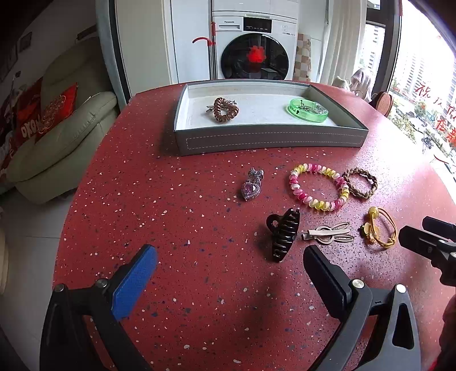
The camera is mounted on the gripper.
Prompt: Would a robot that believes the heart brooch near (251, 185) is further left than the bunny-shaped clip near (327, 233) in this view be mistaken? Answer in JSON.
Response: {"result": "no"}

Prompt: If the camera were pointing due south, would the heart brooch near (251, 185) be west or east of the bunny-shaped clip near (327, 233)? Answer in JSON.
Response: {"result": "east"}

